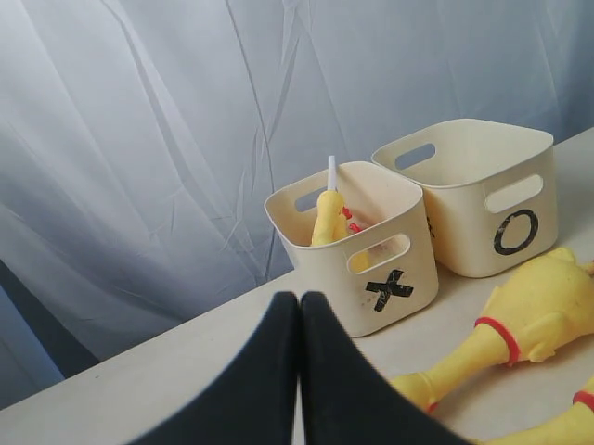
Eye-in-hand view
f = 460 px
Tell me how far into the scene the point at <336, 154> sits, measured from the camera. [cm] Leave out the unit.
89.2
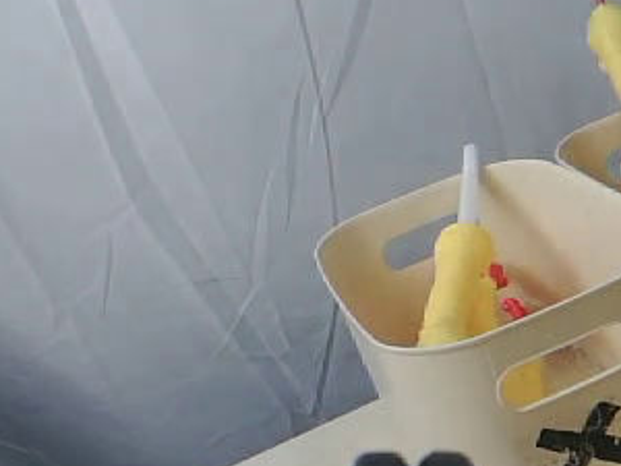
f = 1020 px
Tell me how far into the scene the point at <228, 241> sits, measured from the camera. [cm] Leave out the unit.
87.0
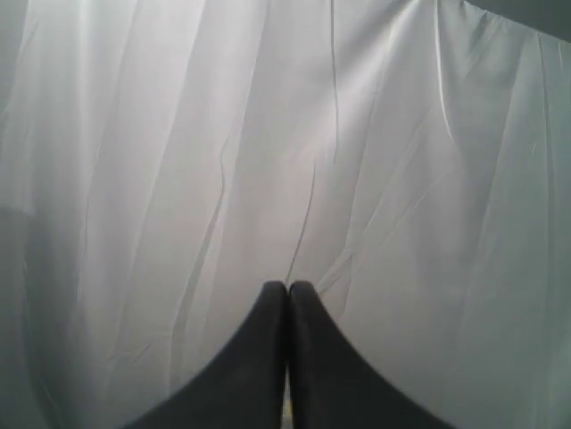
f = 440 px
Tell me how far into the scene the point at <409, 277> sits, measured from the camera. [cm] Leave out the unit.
89.0
